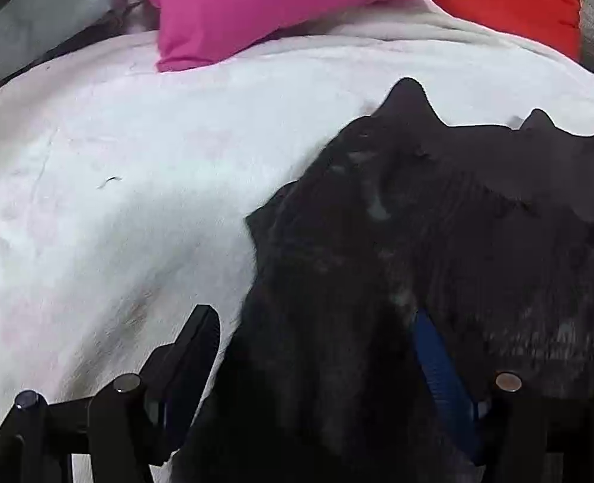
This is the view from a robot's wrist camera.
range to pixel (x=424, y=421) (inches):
4.2
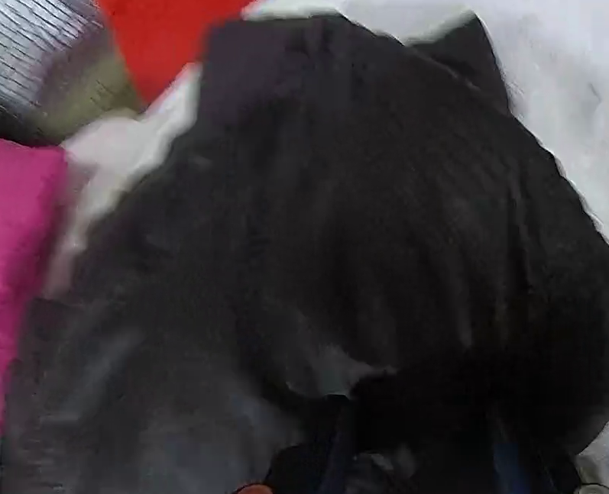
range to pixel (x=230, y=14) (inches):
23.2
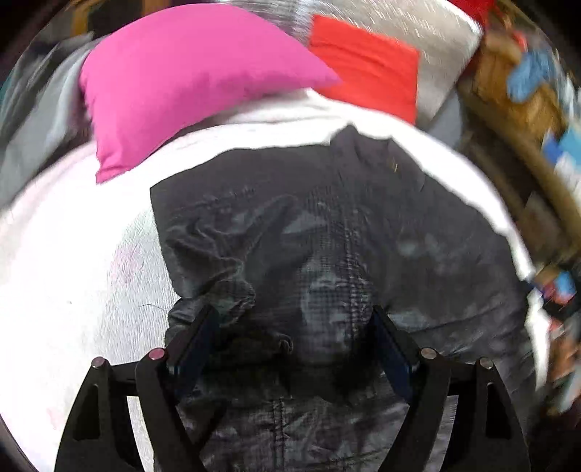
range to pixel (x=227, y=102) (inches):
8.8
